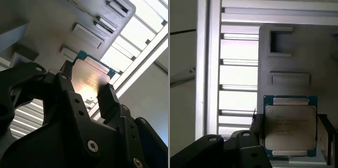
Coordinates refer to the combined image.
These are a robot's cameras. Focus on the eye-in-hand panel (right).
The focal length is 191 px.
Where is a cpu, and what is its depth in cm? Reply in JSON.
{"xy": [290, 126], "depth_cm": 15.6}
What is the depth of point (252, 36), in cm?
29.1
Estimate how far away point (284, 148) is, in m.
0.157
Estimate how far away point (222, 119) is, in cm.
29.8
